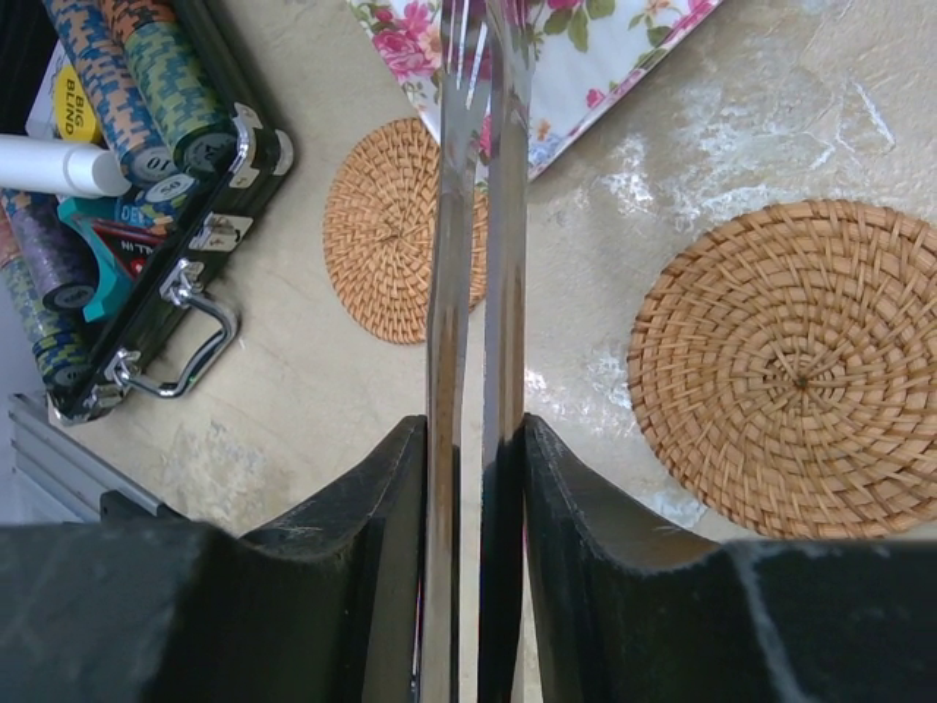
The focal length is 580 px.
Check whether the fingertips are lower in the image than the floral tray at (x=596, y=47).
yes

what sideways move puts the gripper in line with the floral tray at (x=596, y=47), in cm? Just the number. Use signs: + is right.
+4.2

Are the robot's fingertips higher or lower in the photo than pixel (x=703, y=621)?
higher

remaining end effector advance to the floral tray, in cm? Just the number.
13.1

